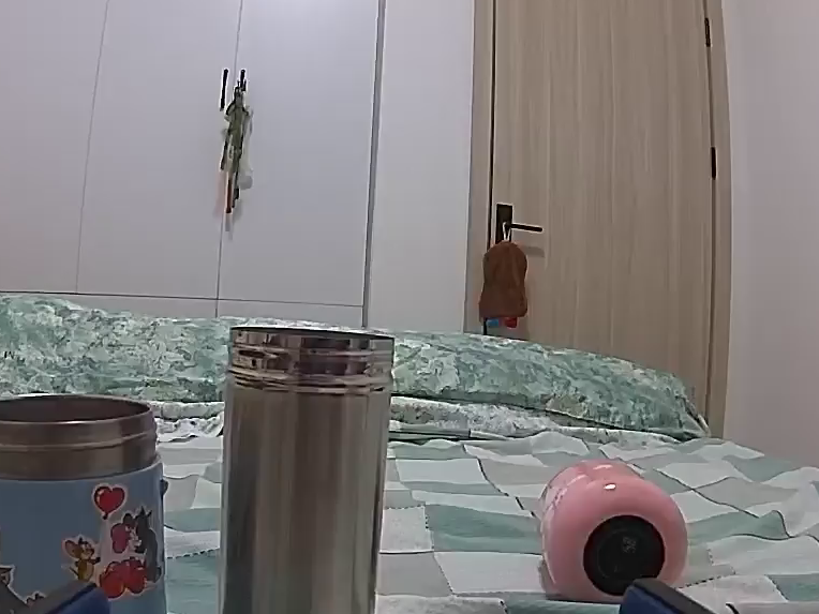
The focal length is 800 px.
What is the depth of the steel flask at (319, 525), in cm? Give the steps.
True span ≈ 6.1 cm
Edges: (221, 520), (380, 529)
Span in the image = √((380 - 221)² + (529 - 520)²) = 159 px
Distance from the camera = focal length · true span / span in the image = 800 · 6.1 / 159 = 30.7 cm
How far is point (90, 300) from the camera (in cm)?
232.3
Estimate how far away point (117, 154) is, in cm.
230.8
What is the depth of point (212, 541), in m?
0.526
